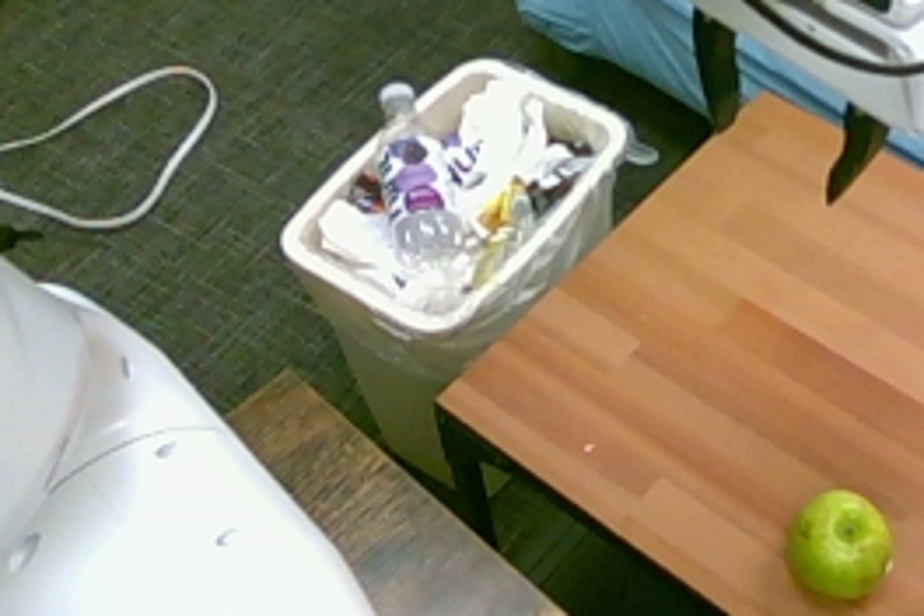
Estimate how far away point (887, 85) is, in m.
0.72
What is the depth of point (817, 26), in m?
0.74
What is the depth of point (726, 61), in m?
0.82
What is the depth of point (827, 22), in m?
0.73
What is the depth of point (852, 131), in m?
0.78
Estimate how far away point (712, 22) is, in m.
0.81
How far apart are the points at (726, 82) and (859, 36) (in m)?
0.13
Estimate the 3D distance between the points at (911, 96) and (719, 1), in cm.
13.2
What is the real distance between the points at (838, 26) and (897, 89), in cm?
4.5
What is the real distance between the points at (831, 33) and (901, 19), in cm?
6.0
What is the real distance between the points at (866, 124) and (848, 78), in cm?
3.4
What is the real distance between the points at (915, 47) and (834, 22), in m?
0.06
